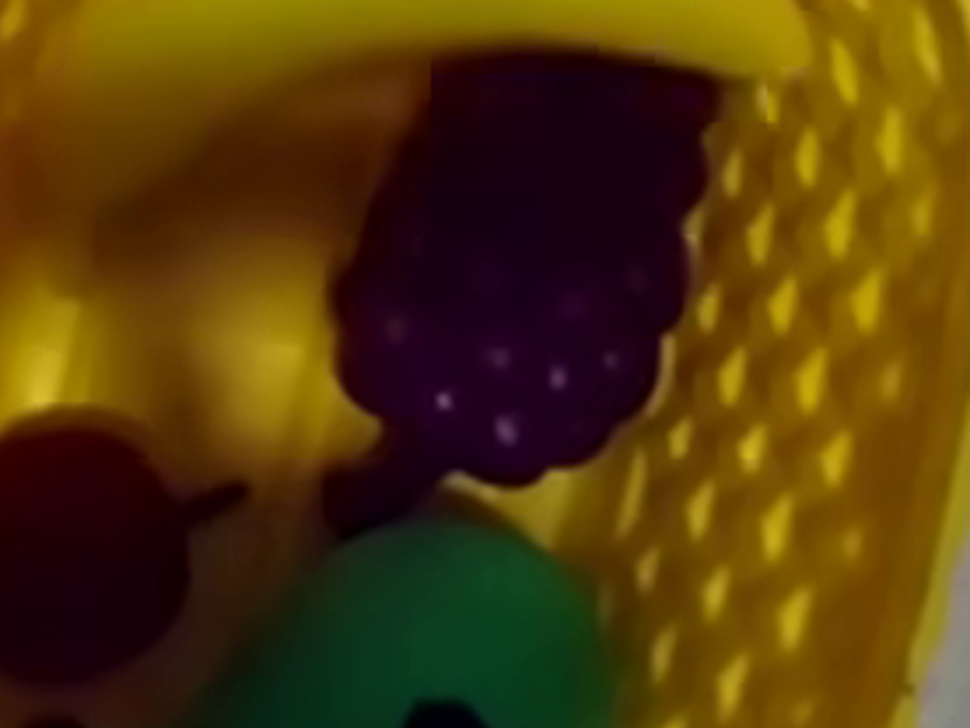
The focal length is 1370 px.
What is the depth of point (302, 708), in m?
0.23
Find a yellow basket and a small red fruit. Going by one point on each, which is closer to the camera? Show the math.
Yellow basket: pixel (926, 313), depth ≈ 20.6 cm
Small red fruit: pixel (57, 540), depth ≈ 24.8 cm
Compare the depths: 20.6 < 24.8
Closer: yellow basket
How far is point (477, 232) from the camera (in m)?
0.24
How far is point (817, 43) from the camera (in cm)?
22.5
